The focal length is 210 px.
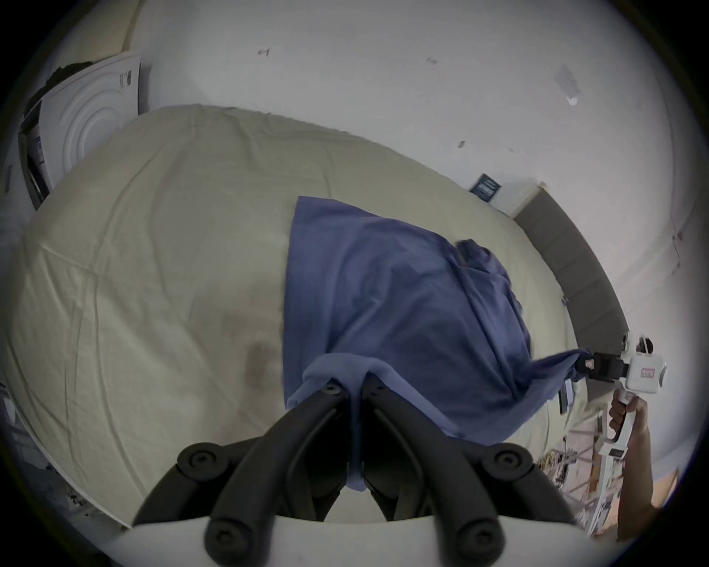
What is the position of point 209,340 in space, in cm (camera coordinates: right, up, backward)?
(-15.6, -6.1, -18.6)

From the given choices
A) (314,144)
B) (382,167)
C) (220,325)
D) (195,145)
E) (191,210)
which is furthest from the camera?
(382,167)

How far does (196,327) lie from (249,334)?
0.063 m

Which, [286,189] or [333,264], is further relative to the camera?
[286,189]

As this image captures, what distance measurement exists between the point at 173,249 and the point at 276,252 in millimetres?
152

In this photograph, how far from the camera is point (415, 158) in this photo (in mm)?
875

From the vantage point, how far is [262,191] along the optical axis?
1.080 ft

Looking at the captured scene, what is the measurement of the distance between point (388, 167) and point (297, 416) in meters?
0.710

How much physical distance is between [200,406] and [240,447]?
164 millimetres

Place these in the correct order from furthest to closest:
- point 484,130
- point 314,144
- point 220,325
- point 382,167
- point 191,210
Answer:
point 484,130 → point 382,167 → point 314,144 → point 191,210 → point 220,325

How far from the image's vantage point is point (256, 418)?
16.7 cm

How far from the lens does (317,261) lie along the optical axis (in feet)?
0.952

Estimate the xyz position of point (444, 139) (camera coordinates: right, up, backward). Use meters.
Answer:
(0.422, 0.686, -0.781)

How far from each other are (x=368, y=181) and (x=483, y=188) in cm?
92.0

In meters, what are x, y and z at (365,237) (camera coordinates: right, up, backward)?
(0.018, 0.080, -0.349)

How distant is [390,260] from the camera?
1.119 feet

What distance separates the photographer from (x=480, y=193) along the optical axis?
1018 mm

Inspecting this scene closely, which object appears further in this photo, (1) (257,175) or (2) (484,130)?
(2) (484,130)

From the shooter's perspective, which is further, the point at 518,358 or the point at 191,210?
the point at 518,358

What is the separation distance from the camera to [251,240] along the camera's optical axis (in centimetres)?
27.0

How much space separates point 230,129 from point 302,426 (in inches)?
27.55

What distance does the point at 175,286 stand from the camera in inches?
7.62

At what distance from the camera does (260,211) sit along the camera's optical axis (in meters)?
0.302
